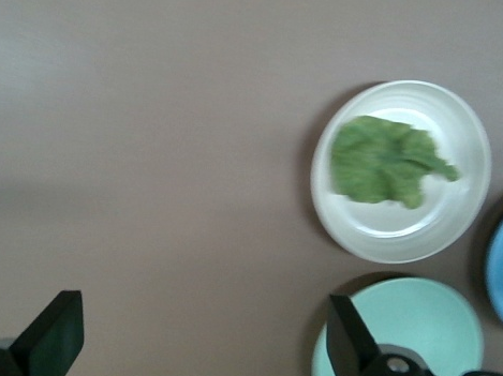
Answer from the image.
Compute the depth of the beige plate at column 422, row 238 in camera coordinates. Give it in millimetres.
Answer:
461 millimetres
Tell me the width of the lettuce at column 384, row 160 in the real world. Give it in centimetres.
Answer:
8.5 centimetres
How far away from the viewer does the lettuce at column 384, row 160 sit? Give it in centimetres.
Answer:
44.2 centimetres
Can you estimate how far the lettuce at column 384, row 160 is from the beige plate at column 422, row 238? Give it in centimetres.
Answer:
10.2 centimetres
